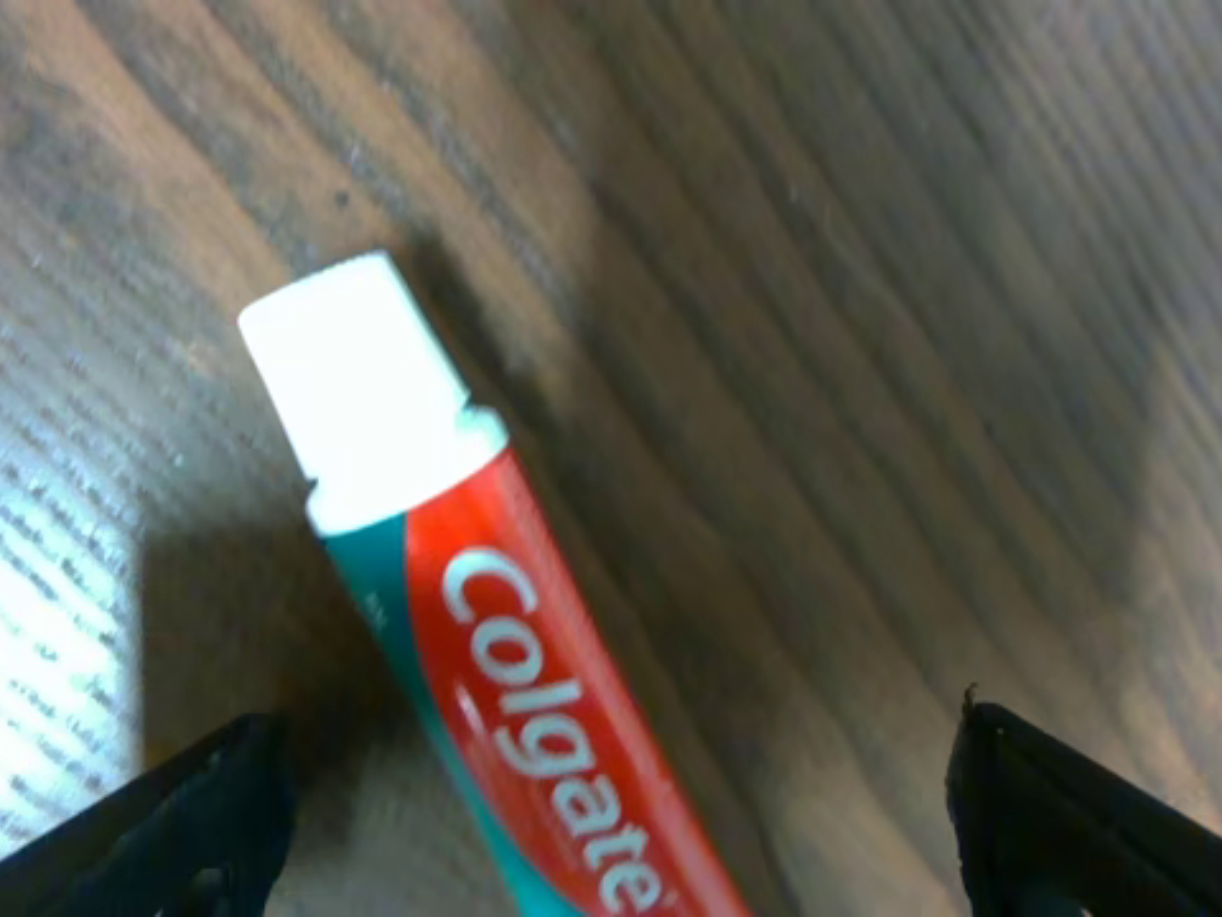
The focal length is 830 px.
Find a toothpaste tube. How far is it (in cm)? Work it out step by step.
Pixel: (423, 513)
Edge pixels: (390, 662), (567, 573)
Apparent size = √((567 − 390)² + (662 − 573)²) = 198 px
Real size ≈ 2.0 cm
Distance = focal length × real size ÷ apparent size = 830 × 2.0 ÷ 198 = 8.4 cm
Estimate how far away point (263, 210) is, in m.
0.092
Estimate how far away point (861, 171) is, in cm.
11.3
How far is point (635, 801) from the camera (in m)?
0.090
